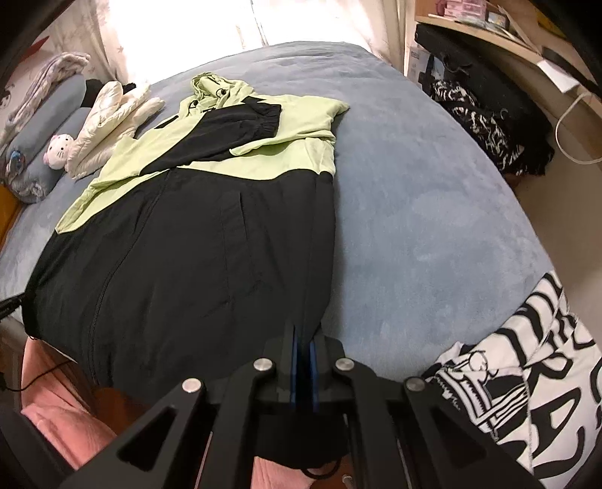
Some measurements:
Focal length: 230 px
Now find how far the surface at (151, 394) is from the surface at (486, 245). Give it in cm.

37.2 cm

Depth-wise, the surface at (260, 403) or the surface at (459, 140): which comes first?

The surface at (260, 403)

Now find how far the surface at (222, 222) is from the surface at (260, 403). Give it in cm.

21.4 cm

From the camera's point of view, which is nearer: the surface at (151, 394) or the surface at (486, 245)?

The surface at (151, 394)

